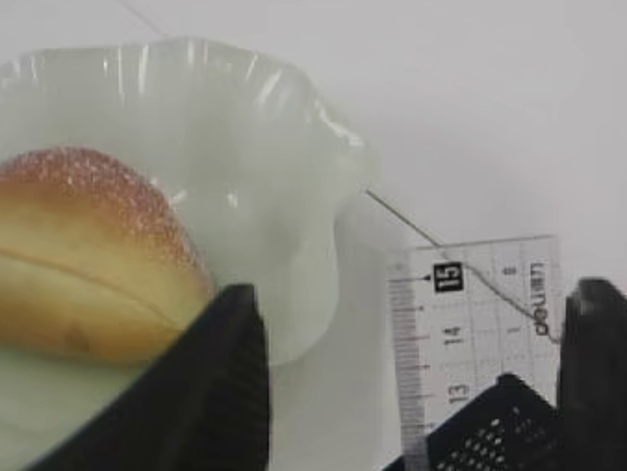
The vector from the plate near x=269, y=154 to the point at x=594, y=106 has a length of 5.8 inches.
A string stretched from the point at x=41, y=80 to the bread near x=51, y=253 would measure 4.7 inches.
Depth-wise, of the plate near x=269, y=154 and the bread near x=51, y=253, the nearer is the bread.
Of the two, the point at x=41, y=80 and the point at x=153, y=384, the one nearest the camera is the point at x=153, y=384.
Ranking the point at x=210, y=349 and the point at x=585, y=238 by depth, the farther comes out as the point at x=585, y=238.
